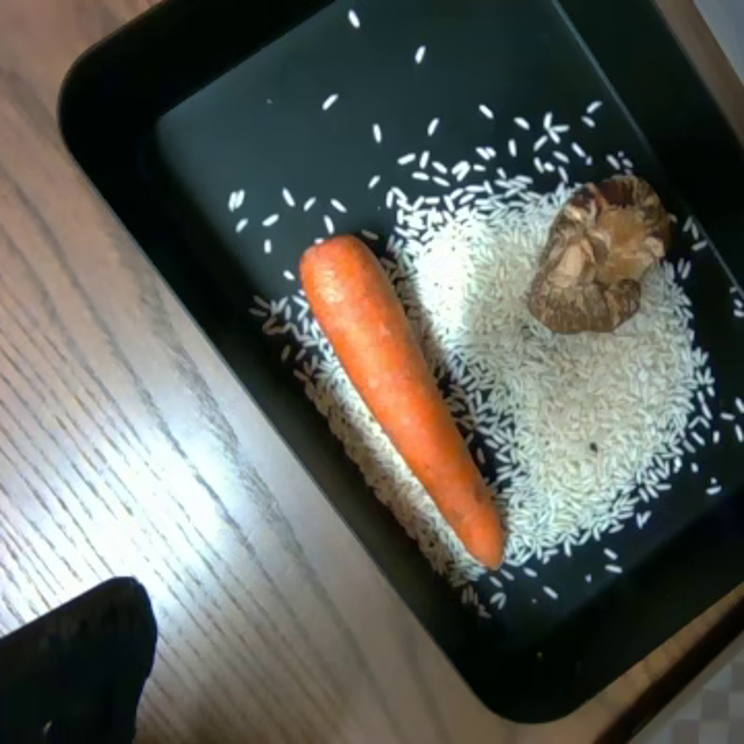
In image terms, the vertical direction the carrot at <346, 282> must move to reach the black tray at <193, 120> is up.
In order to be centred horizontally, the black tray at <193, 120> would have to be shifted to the right.
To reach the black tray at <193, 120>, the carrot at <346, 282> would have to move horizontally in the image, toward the left.
